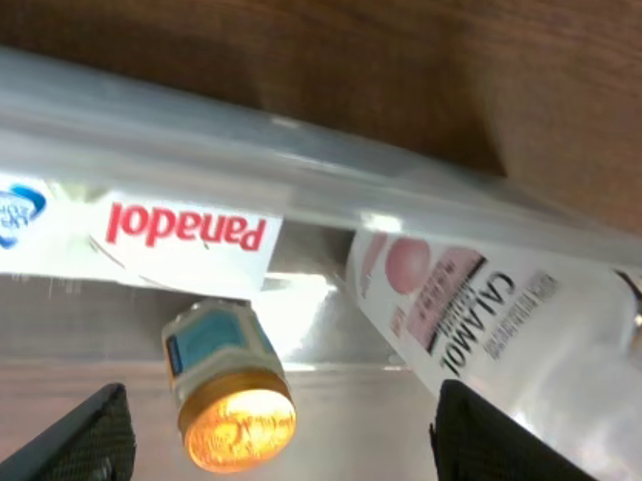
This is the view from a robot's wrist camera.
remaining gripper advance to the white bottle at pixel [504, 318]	0.041 m.
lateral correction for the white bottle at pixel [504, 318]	Right.
